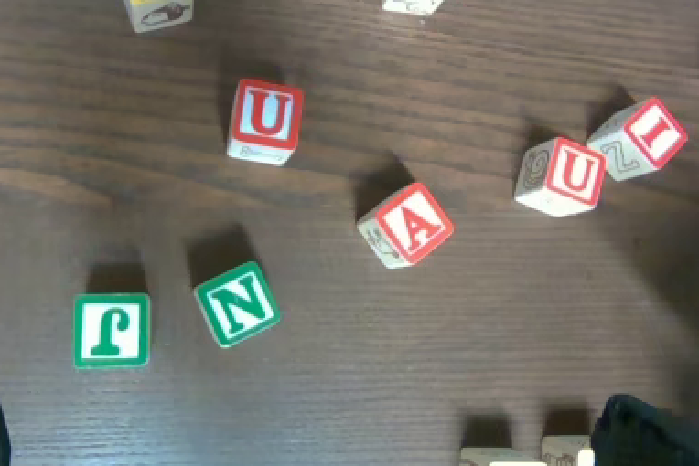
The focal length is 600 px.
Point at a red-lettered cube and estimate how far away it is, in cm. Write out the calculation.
Location: (407, 227)
Opposite edges: (375, 251), (437, 205)
Size in pixels = sqrt((437 - 375)**2 + (251 - 205)**2) = 77 px
Physical size ~ 3.7 cm
Depth = focal length * physical size / size in pixels = 600 * 3.7 / 77 = 28.8 cm
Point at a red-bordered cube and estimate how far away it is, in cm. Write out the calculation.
Location: (268, 103)
Opposite edges: (259, 160), (272, 83)
Size in pixels = sqrt((272 - 259)**2 + (160 - 83)**2) = 78 px
Physical size ~ 3.7 cm
Depth = focal length * physical size / size in pixels = 600 * 3.7 / 78 = 28.5 cm
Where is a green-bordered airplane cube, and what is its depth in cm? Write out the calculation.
Location: (236, 300)
Opposite edges: (208, 319), (269, 290)
Size in pixels = sqrt((269 - 208)**2 + (319 - 290)**2) = 68 px
Physical size ~ 2.9 cm
Depth = focal length * physical size / size in pixels = 600 * 2.9 / 68 = 25.6 cm
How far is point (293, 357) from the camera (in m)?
0.29
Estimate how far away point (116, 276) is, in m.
0.28
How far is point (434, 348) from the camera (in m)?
0.31
